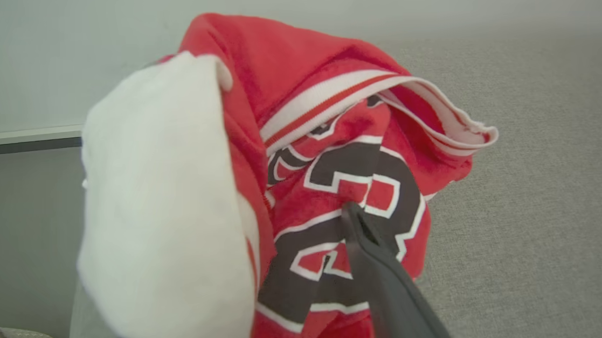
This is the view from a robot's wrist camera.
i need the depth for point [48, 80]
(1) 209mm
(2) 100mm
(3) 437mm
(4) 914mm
3

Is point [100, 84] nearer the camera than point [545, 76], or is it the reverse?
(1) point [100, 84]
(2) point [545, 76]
2

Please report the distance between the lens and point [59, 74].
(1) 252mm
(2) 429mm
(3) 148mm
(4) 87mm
2

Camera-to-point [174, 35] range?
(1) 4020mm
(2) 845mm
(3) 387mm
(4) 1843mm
3

